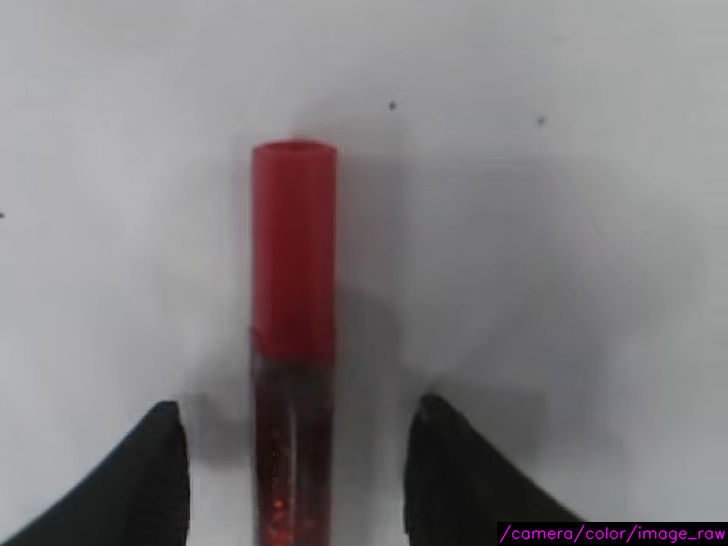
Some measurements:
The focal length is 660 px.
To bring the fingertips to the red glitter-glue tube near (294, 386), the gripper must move 0.0cm right, 1.5cm up and 1.2cm back.
